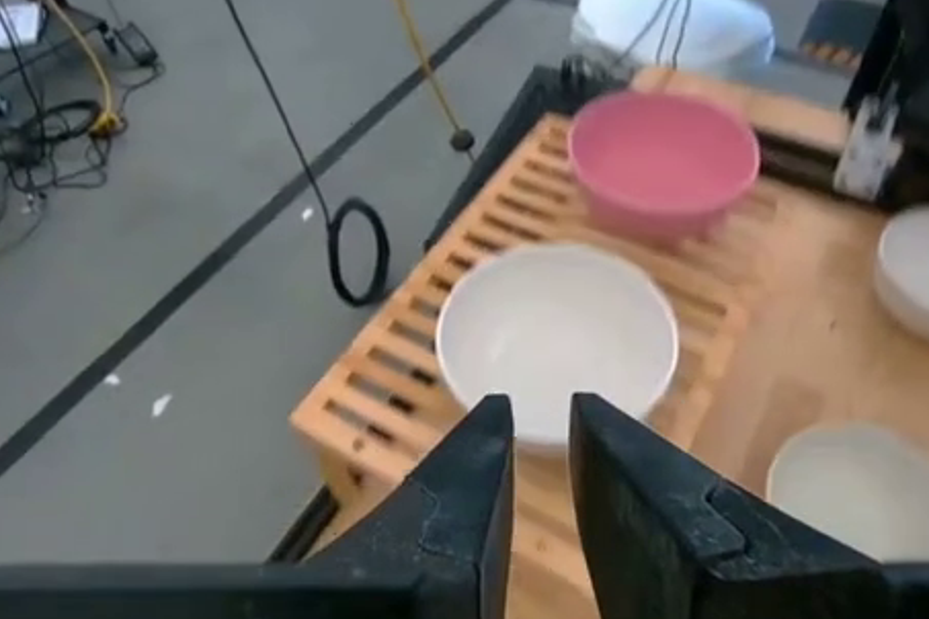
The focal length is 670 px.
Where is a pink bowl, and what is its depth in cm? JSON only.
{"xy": [663, 146], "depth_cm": 56.2}
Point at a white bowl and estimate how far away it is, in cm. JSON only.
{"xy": [558, 328], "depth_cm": 46.6}
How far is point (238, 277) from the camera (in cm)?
190.6
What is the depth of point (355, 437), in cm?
45.7
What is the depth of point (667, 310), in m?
0.418
